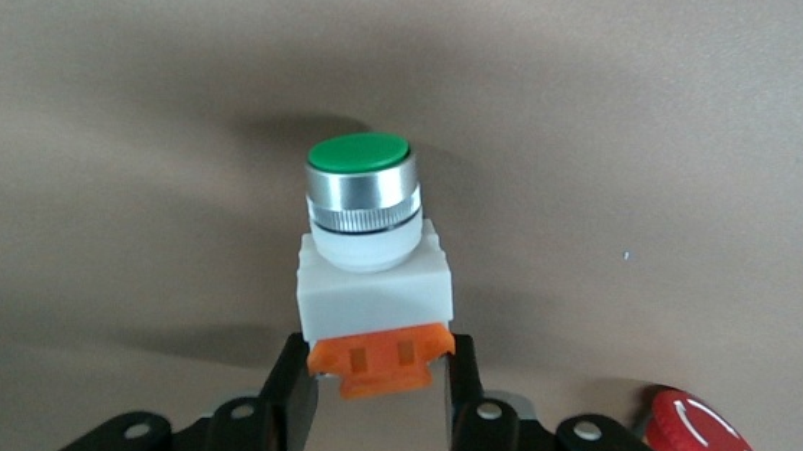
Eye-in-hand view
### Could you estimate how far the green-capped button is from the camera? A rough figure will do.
Around 14cm.

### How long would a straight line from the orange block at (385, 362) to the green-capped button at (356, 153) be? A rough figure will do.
Around 5cm.

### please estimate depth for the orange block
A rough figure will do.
Around 14cm.

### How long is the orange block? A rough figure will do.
Around 4cm.

